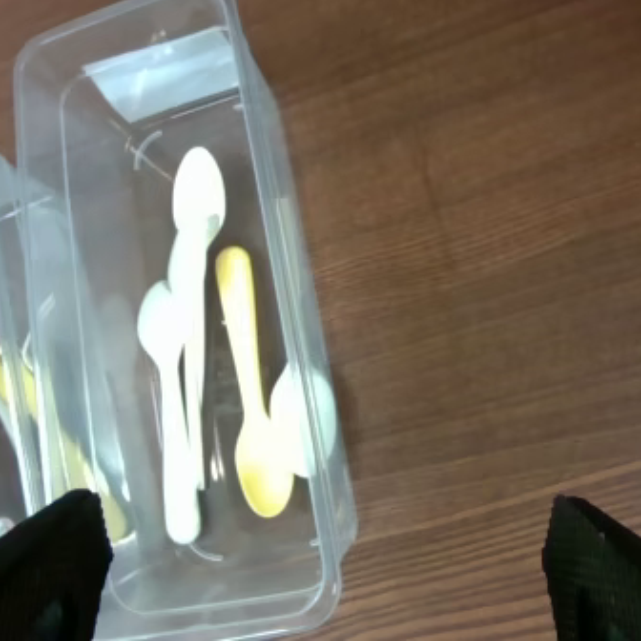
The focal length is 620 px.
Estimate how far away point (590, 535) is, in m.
0.080
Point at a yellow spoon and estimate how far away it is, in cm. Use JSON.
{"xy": [264, 472], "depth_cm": 34.9}
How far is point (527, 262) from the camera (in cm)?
35.1
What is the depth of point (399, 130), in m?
0.387
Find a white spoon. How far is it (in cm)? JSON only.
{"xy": [163, 319], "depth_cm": 39.0}
